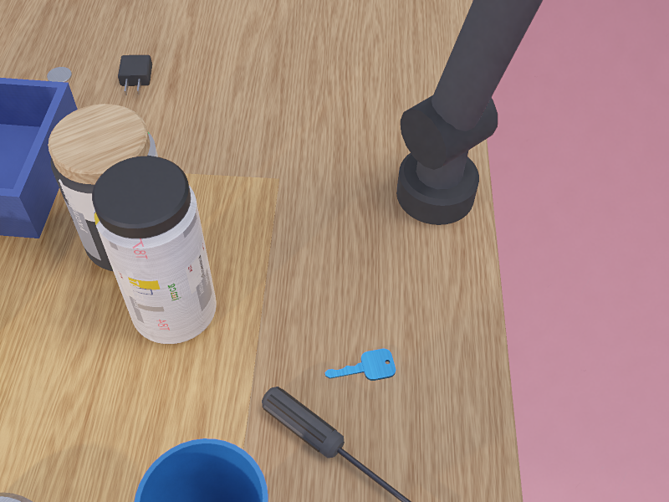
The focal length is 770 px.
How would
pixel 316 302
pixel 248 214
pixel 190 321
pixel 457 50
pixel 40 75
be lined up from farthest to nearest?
pixel 40 75
pixel 248 214
pixel 316 302
pixel 190 321
pixel 457 50

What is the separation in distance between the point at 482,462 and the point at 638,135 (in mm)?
1266

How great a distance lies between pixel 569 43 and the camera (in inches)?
71.45

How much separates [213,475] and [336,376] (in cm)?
15.0

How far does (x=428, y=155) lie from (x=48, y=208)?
341 millimetres

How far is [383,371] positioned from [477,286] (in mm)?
117

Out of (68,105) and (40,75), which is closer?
(68,105)

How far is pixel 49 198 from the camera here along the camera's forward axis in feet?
2.263

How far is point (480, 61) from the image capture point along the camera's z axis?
0.539 metres

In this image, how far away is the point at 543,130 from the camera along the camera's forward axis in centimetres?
164.1

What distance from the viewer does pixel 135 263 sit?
20.49 inches

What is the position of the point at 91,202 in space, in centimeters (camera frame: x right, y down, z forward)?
(-18.1, -3.6, 57.4)

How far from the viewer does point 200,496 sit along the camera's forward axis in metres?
0.495

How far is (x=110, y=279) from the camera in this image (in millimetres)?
651

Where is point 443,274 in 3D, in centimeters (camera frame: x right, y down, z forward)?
(9.4, 2.0, 66.1)

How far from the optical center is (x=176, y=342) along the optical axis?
23.94 inches

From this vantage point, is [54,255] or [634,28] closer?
[54,255]
